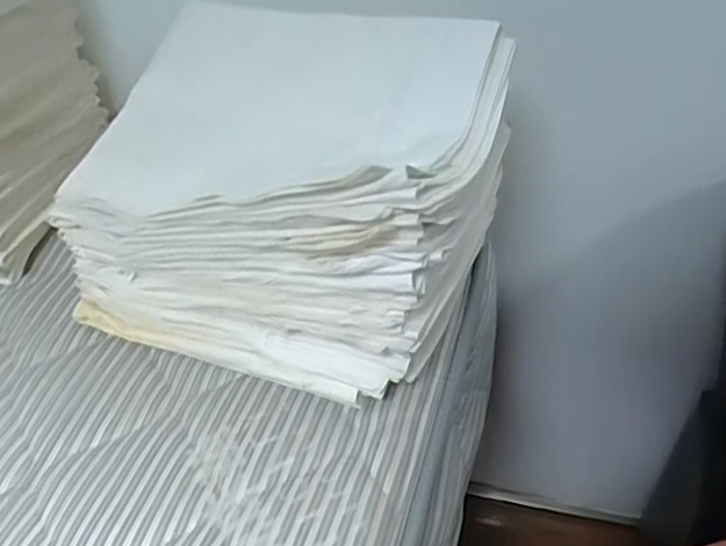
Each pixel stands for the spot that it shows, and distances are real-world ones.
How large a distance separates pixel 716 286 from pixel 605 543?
1.989 ft

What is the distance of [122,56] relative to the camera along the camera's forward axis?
682 millimetres

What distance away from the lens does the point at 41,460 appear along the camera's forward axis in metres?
0.511

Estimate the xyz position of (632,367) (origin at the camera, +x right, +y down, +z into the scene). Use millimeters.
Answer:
(399, 140, 1000)

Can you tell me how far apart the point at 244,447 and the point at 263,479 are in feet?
0.104

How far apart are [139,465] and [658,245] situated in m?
0.570

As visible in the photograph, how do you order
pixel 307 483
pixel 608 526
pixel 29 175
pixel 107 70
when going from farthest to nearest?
pixel 608 526 > pixel 107 70 > pixel 29 175 > pixel 307 483

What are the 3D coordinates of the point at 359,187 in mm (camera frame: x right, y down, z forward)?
(-2, -46, 374)

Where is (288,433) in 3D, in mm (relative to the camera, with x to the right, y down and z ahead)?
(-52, 113, 482)

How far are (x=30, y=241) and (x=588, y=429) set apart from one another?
868 millimetres

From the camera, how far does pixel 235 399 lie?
521 millimetres

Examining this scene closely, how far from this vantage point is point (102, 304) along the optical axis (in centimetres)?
56.0

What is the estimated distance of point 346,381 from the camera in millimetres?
474

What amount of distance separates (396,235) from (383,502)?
0.181 meters

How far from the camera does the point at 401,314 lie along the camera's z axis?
1.401 feet

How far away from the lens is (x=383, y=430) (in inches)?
19.01

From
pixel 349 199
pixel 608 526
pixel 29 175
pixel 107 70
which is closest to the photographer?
pixel 349 199

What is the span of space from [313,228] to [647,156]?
0.999 feet

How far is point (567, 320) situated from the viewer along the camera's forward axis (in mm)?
910

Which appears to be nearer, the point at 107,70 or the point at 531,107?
the point at 531,107

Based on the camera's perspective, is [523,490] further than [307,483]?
Yes

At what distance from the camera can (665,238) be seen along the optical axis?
2.398 feet

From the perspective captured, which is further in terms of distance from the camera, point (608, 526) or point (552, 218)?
point (608, 526)
